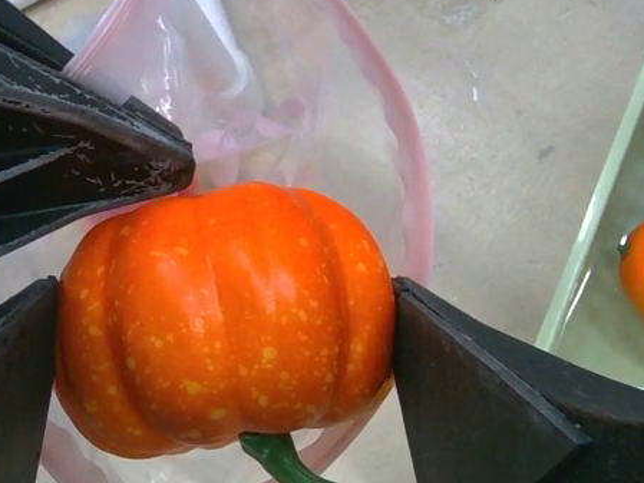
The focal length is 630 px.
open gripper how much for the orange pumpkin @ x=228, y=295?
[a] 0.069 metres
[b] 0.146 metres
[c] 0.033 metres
a
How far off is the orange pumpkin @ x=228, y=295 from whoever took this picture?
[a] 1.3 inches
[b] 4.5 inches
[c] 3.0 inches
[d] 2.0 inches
b
